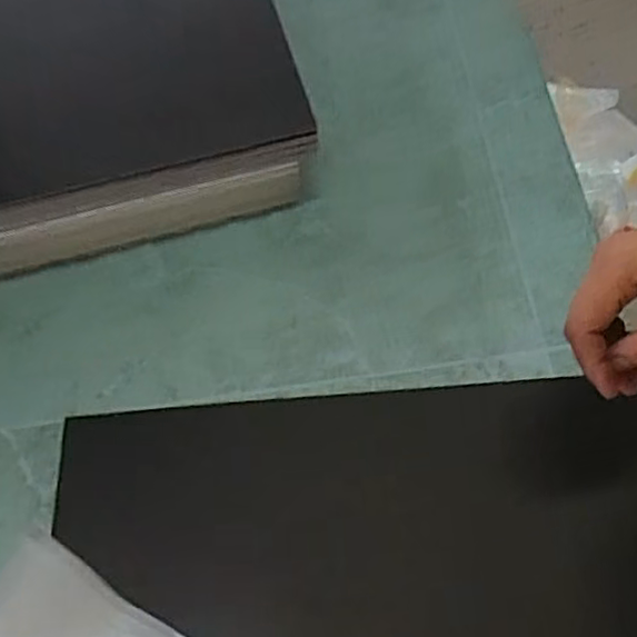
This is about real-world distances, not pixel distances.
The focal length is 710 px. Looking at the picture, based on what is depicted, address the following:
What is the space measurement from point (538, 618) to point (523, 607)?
0.41 inches

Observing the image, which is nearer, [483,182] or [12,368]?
[12,368]

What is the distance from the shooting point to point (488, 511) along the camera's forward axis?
1.383ft

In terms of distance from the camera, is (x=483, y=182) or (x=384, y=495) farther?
(x=483, y=182)

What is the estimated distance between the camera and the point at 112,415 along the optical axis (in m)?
0.475

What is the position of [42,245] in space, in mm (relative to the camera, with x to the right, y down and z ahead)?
(-200, -52, 551)

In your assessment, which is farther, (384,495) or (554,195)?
(554,195)

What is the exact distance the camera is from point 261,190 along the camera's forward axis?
55.8 cm

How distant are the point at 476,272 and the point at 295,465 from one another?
0.670ft

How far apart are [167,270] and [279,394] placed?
0.130 metres

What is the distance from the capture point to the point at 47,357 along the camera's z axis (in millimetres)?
523

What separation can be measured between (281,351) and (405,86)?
0.285 m

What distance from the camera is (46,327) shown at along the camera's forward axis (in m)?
0.534

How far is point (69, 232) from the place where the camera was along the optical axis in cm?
54.6

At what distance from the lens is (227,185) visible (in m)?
0.544

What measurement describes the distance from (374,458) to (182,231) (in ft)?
0.793

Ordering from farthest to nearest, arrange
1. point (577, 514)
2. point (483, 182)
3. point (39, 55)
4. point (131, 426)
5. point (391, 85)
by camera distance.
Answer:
point (39, 55) > point (391, 85) > point (483, 182) > point (131, 426) > point (577, 514)

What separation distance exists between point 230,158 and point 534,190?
9.33 inches

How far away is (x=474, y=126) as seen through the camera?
61.0 centimetres

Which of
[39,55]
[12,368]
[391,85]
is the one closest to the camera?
[12,368]

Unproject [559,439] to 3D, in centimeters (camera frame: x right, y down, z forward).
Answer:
(15.3, 7.6, 43.2)

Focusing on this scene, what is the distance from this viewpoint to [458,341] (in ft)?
1.637

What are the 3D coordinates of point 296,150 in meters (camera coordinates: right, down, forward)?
(-0.015, -0.121, 0.537)
